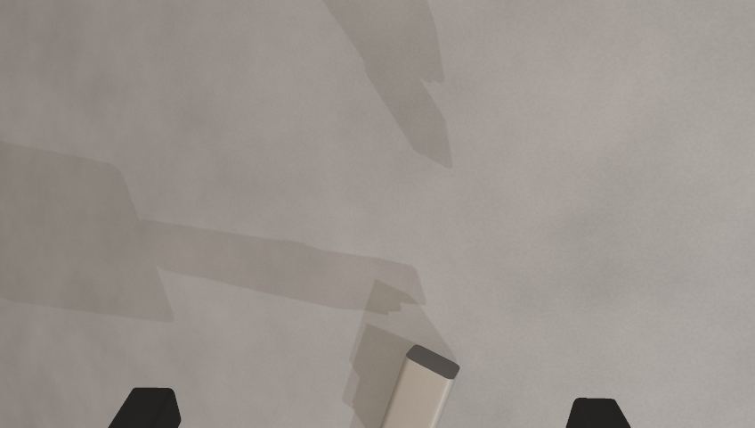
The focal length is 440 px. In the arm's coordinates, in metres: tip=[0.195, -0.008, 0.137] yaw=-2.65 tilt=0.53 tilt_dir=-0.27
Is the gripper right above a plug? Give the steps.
Plug: at (420, 390)
Where the gripper would land: (439, 330)
Gap right in the picture ≈ -0.003 m
Gap up in the picture ≈ -0.018 m
Picture right, in the arm's axes = (cos(yaw), sin(yaw)) = (cos(-2.65), sin(-2.65)) = (-0.882, -0.472)
Picture up, in the arm's axes = (-sin(yaw), cos(yaw)) = (0.472, -0.882)
Move = gap right * picture right + gap up * picture up = -0.003 * (-0.882, -0.472) + (-0.018) * (0.472, -0.882) = (-0.006, 0.017) m
Target = tip + move = (0.195, -0.008) + (-0.006, 0.017) = (0.189, 0.009) m
Length of the move = sqrt((-0.006)^2 + 0.017^2) = 0.018 m
Lined up (within 0.02 m)? 0.018 < 0.02, so yes
